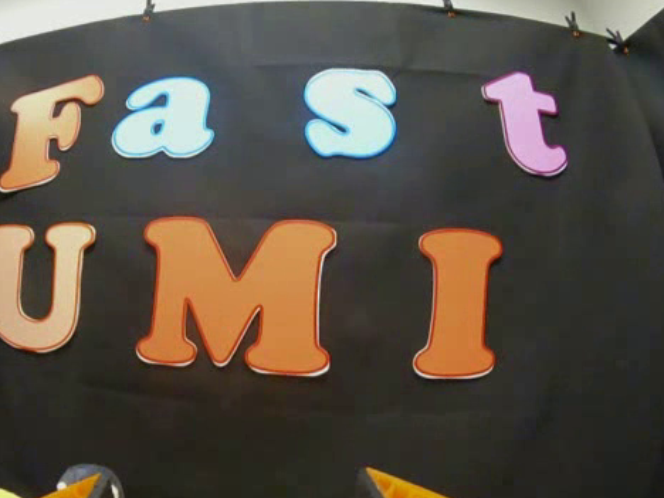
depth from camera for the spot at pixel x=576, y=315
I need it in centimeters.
82.4 cm
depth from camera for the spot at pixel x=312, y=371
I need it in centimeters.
79.5 cm
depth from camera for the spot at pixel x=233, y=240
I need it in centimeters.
85.4 cm
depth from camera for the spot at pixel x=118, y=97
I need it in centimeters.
96.2 cm
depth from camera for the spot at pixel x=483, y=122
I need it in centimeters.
92.1 cm
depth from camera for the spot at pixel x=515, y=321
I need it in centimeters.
82.1 cm
